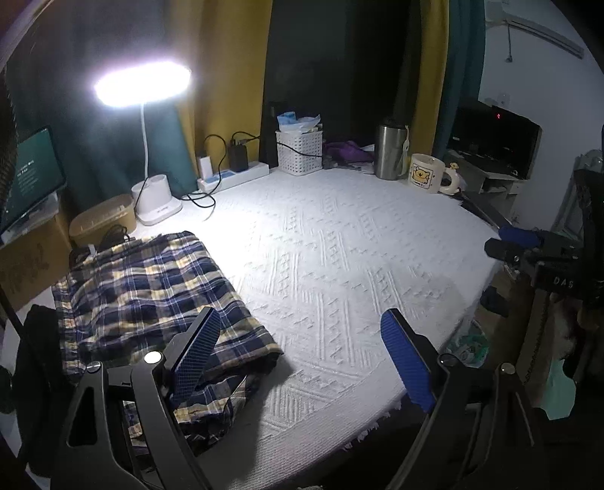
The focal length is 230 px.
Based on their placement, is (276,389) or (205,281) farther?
(205,281)

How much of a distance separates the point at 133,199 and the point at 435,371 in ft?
1.796

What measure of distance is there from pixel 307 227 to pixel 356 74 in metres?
0.622

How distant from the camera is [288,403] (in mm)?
183

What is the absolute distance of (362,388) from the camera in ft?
0.643

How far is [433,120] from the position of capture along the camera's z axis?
2.208 ft

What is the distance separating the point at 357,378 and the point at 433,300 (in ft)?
0.518

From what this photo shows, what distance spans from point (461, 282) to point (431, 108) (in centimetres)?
71.6

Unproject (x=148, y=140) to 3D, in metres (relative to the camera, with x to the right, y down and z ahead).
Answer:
(-0.311, -0.225, 0.360)

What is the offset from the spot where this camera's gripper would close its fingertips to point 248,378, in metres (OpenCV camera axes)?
(-0.048, 0.081, 0.055)

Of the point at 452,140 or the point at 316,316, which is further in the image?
the point at 452,140

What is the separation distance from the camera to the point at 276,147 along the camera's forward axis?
59.6 cm

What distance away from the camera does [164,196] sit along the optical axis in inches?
17.81

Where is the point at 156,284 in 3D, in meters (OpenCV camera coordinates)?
(-0.177, 0.041, 0.243)

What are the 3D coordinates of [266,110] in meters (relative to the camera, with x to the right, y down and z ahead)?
(-0.090, -0.365, 0.519)

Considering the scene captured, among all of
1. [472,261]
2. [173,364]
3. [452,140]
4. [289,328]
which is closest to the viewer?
[173,364]

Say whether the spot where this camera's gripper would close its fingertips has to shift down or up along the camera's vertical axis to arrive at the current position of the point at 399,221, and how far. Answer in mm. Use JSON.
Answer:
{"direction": "up", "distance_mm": 93}

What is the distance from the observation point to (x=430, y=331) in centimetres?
24.2

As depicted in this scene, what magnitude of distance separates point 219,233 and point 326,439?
0.347 meters

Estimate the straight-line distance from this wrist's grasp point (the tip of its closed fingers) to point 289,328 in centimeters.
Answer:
13.2

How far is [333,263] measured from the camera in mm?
335

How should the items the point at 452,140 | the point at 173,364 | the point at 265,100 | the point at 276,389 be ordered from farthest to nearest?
1. the point at 452,140
2. the point at 265,100
3. the point at 276,389
4. the point at 173,364

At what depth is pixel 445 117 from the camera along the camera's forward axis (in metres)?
0.732

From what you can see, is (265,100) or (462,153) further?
(462,153)

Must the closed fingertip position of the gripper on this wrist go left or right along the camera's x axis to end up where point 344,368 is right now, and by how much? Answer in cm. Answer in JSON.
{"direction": "right", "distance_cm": 4.5}

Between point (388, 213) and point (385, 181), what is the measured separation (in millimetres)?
178

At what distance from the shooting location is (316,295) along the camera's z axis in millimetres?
289
